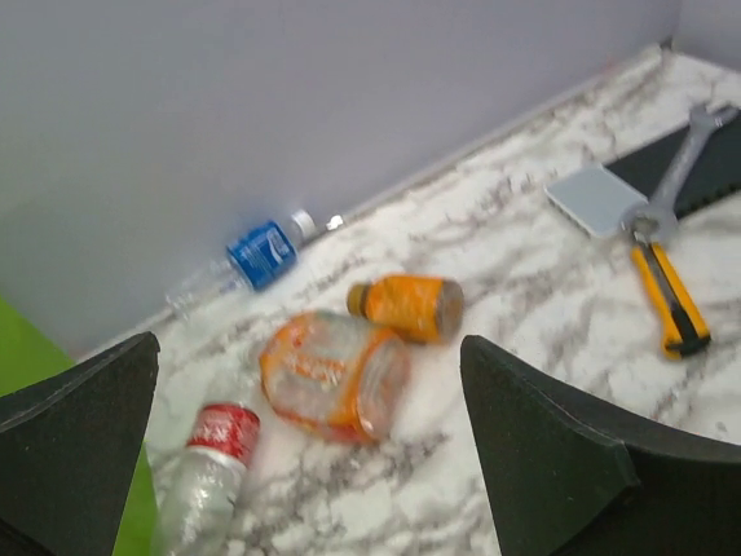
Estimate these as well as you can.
The left/right displacement of the orange bottle @ (x=423, y=308) relative to the tool tip is 10 centimetres to the right.
Measured at the fingertips, my distance to the red label is 36 centimetres.
To be level with the orange bottle @ (x=423, y=308), the gripper must still advance 21 centimetres.
